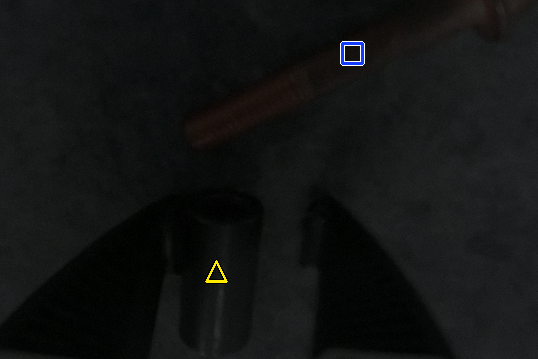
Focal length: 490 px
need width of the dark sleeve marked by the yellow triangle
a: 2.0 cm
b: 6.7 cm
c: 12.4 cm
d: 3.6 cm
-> a
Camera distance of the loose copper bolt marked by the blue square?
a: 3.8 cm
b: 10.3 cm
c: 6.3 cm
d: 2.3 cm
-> b
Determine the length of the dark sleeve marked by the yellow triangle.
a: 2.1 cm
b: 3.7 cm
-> b
